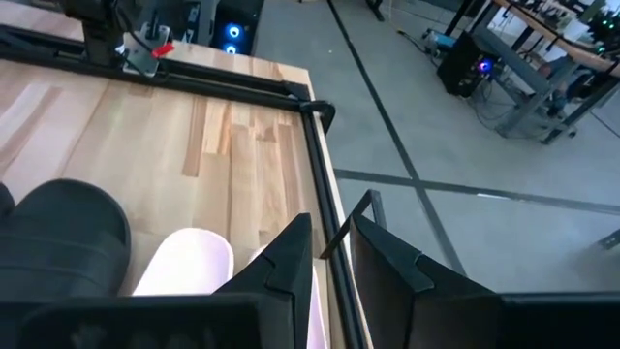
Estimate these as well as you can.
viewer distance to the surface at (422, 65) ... 345 centimetres
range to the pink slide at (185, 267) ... 30 centimetres
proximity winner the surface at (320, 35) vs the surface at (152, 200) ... The surface at (152, 200)
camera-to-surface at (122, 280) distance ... 30 centimetres
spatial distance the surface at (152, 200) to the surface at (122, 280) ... 14 centimetres
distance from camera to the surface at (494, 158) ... 255 centimetres
